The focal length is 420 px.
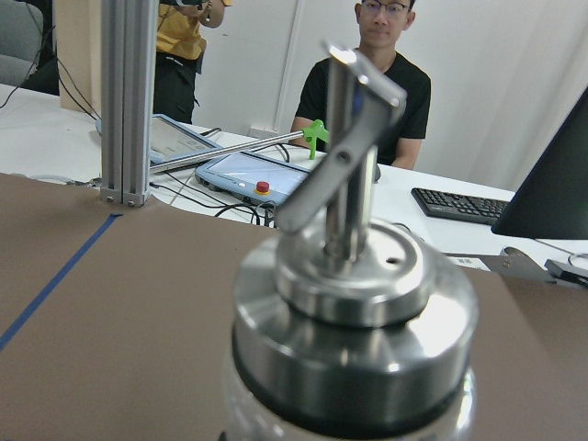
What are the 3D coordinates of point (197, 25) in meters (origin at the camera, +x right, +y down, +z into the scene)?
(-0.374, -0.746, 1.634)

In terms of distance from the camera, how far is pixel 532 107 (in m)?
2.297

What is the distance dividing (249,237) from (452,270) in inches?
18.68

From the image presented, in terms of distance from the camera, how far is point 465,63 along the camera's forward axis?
2325 millimetres

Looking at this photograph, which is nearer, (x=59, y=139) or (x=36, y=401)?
(x=36, y=401)

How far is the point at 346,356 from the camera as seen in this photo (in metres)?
0.151

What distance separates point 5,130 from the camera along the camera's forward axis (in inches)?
40.52

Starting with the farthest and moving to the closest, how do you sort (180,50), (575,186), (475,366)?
(180,50) → (575,186) → (475,366)

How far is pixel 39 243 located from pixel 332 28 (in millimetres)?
2123

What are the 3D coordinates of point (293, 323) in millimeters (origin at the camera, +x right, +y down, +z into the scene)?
(-1, 40, 161)

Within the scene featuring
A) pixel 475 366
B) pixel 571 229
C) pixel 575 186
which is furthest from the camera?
pixel 571 229

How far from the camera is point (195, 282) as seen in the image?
53.0 centimetres

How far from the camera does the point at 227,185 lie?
940 millimetres

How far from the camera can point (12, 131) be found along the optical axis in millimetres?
1032

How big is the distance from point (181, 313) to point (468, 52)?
92.00 inches

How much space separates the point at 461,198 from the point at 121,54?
3.085ft

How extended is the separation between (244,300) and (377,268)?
0.055 metres

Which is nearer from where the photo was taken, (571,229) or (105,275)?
(105,275)

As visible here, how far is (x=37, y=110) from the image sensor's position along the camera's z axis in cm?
117.6

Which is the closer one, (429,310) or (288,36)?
(429,310)

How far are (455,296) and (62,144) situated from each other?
108.2cm

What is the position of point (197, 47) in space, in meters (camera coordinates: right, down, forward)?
(-0.381, -0.668, 1.651)

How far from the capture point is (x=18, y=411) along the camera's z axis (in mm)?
350
